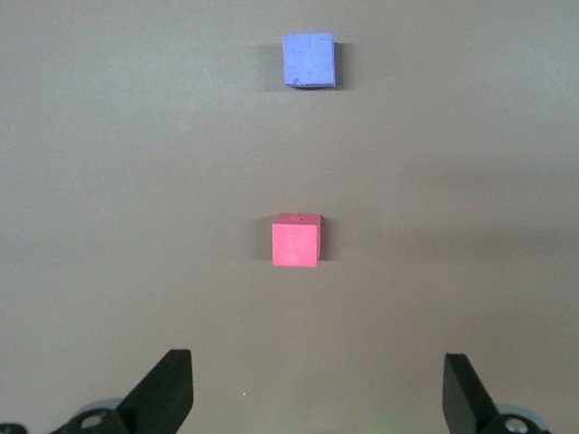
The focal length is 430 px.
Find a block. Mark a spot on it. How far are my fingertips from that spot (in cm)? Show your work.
Where the fingertips would meet: at (318, 377), depth ≈ 16.4 cm
Block: at (309, 52), depth ≈ 51.7 cm
Forward = object depth − fingertip depth = 51.7 − 16.4 = 35.3 cm
Right of the fingertips ≈ -3.3 cm
Down from the fingertips ≈ -26.1 cm
Distance = √(forward² + right² + down²) = √(35.3² + (-3.3)² + (-26.1)²) = 44.0 cm
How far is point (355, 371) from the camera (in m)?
0.678
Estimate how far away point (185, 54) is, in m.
0.575
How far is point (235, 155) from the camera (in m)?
0.605
